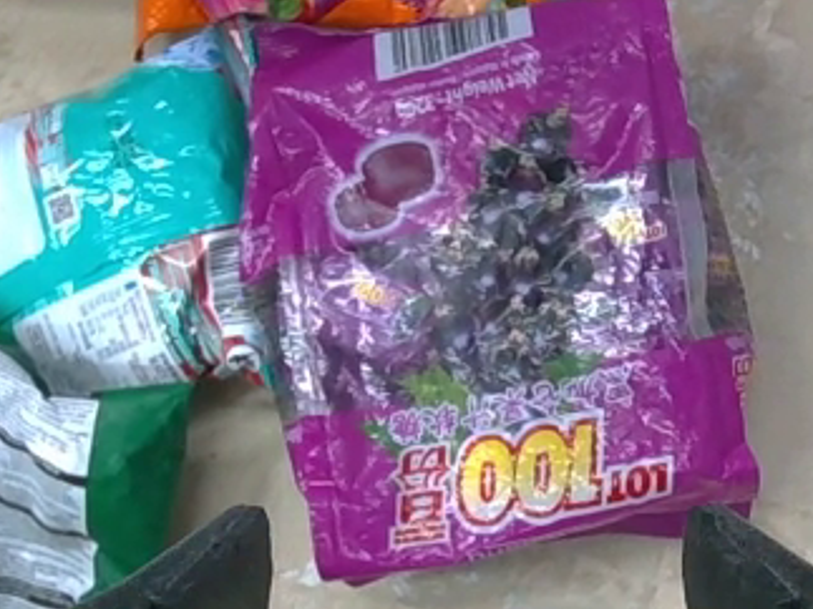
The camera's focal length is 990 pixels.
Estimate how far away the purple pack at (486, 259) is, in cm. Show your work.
Real span ~ 14.9 cm
Edge pixels: (446, 27), (535, 540)
Span in the image = sqrt((535 - 446)**2 + (540 - 27)**2) = 521 px
Distance = focal length * real span / span in the image = 990 * 14.9 / 521 = 28.3 cm
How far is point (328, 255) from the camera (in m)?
0.296
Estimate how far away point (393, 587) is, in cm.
33.9
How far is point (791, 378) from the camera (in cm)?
31.9
